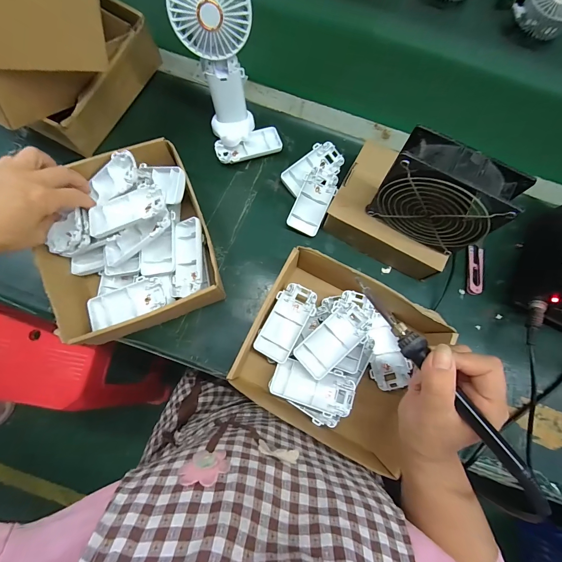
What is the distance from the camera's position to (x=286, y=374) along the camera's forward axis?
0.37m

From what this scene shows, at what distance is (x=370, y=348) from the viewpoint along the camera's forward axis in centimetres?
36.8

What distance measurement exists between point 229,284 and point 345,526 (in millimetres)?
285

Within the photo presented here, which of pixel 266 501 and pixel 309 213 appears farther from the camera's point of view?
pixel 309 213

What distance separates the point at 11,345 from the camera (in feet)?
2.12

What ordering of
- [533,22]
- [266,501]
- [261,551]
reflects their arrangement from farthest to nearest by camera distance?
[533,22]
[266,501]
[261,551]

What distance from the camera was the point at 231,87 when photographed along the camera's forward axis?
1.306 ft

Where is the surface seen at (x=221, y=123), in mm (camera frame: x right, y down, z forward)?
(-87, -230, 441)

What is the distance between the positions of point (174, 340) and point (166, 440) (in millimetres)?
141

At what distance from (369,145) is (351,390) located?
0.32m

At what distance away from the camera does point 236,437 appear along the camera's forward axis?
0.29 metres

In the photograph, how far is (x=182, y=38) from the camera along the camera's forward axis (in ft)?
1.12

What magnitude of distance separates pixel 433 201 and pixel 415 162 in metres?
0.05

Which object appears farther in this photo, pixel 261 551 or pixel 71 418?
pixel 71 418

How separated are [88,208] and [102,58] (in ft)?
0.55

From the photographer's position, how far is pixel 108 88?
412 millimetres

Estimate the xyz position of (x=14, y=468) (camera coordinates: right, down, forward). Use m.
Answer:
(-0.915, 0.642, 1.035)

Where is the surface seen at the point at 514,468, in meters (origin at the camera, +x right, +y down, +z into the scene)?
(0.166, 0.133, 0.214)

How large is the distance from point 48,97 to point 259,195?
28.0 centimetres

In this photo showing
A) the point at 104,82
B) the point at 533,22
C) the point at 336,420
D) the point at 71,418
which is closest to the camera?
the point at 336,420

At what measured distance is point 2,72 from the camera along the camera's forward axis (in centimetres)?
31.7

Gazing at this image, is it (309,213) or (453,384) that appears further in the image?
(309,213)

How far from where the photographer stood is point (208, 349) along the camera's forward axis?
0.40 m
